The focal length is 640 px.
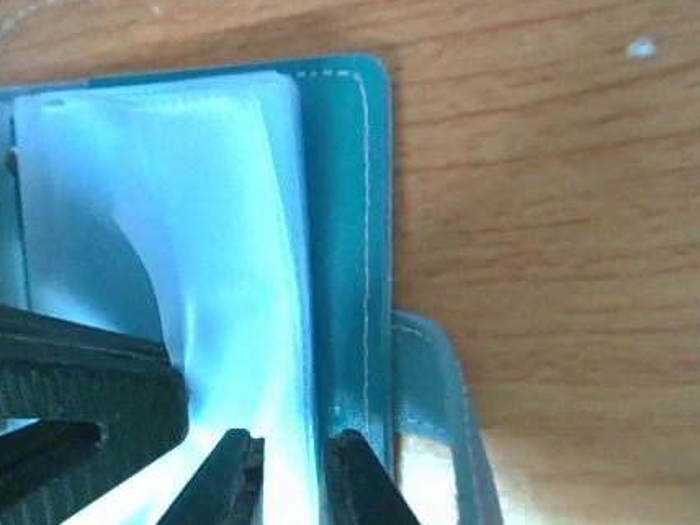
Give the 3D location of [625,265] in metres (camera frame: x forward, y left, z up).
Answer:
(0.097, -0.040, 0.000)

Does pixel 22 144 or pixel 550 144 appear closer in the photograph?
pixel 550 144

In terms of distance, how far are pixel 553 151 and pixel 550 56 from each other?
1.4 cm

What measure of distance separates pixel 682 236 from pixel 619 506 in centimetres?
4.3

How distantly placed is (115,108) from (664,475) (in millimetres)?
109

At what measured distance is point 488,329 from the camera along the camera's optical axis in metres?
0.105

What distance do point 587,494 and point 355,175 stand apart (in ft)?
0.205

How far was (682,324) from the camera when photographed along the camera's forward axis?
3.79 inches

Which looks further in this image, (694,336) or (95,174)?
(95,174)

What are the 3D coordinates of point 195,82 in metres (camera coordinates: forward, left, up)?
(0.108, 0.027, 0.031)

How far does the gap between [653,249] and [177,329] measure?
0.260 ft

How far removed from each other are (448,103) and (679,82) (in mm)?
31

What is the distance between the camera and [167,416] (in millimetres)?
109

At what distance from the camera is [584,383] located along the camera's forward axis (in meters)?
0.102

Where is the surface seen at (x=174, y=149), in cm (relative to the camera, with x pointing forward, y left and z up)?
(11.0, 3.1, 2.0)

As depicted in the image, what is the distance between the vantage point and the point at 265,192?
106 millimetres

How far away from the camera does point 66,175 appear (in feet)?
0.400

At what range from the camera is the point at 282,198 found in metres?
0.106

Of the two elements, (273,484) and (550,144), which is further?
(273,484)

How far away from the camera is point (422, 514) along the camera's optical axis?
115mm

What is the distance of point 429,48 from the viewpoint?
0.100m
